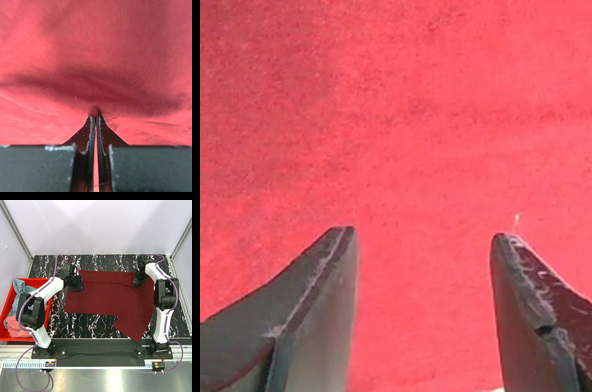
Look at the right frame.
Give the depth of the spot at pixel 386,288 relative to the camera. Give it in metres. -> 0.256 metres.
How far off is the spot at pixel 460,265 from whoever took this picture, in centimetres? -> 26.3 centimetres.
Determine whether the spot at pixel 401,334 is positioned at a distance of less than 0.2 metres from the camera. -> No.
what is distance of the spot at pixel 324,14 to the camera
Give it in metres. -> 0.206 metres.
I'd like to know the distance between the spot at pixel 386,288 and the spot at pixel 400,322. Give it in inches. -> 0.7 inches.
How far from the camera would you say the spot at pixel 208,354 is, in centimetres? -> 8.2 centimetres.
